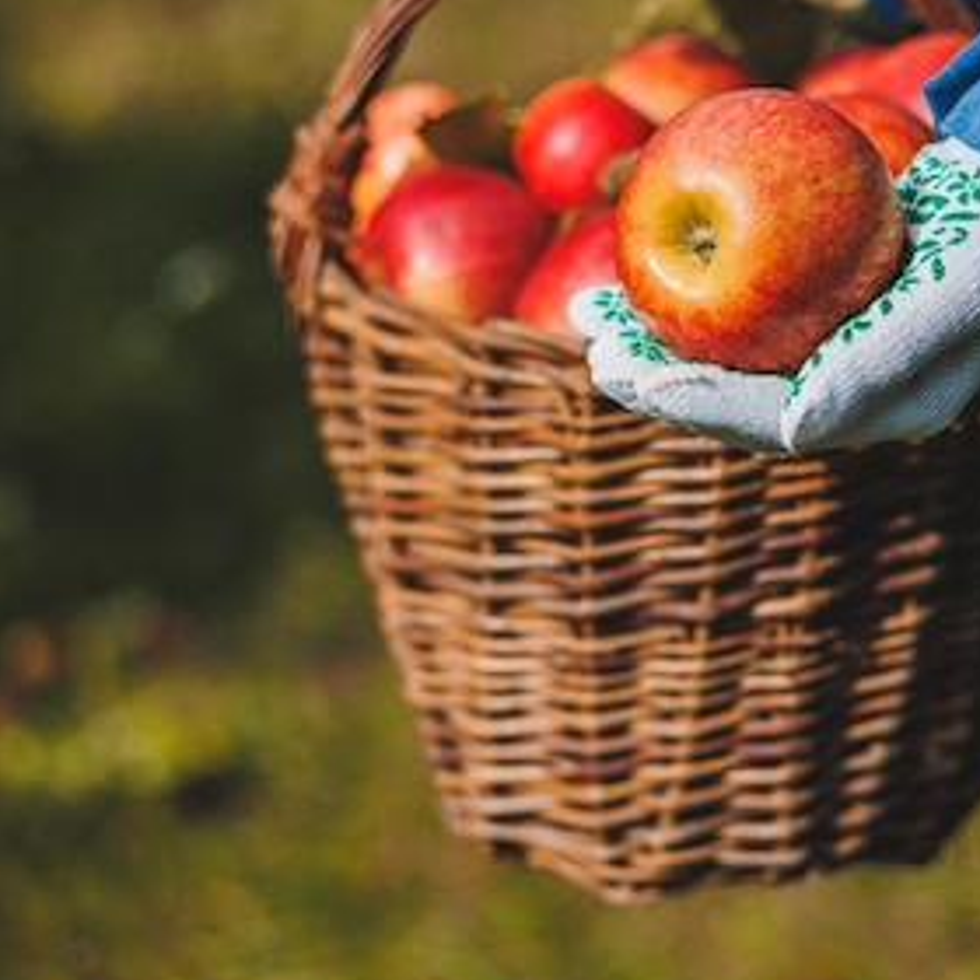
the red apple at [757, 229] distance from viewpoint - 1.24m
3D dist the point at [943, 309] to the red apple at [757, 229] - 0.07m
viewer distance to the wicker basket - 1.41m
